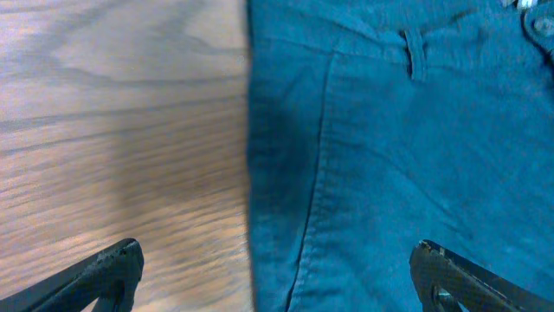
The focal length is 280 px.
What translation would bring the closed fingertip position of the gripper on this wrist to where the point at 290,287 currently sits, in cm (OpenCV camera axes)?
(0.7, 4.2, 6.8)

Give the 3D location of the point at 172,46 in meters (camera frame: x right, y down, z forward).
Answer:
(-0.071, -0.073, 0.185)

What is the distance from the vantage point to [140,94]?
0.176 meters

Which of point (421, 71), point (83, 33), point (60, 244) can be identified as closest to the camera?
point (60, 244)

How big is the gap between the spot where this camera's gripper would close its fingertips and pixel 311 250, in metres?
0.080

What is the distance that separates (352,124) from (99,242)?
0.555 feet

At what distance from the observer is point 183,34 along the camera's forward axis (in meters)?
0.188

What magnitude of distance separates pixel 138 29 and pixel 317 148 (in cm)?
14.2

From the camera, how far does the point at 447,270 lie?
0.080m

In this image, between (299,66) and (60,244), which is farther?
(299,66)

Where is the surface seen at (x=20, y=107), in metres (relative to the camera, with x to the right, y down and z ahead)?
(-0.155, -0.029, 0.166)

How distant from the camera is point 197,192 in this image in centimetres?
16.8

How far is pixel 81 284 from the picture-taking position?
0.068 meters

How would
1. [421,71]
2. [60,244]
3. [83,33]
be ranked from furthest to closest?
[421,71] → [83,33] → [60,244]

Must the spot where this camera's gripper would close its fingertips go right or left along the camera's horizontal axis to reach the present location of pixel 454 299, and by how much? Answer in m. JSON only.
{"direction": "right", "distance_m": 0.051}

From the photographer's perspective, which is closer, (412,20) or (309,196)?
(309,196)

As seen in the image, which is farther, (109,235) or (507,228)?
(507,228)

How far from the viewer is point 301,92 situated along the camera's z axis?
0.621ft

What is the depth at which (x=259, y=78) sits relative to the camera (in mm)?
188

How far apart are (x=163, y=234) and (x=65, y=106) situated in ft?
0.325

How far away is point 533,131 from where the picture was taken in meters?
0.204

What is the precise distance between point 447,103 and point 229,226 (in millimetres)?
173

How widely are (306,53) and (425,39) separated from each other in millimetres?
93

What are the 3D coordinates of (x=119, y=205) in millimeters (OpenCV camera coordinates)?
(-93, 28, 162)

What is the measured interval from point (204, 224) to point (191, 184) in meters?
0.025

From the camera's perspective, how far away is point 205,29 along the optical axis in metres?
0.190

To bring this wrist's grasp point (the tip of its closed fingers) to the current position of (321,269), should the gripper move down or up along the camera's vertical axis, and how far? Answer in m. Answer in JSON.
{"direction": "down", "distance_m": 0.033}
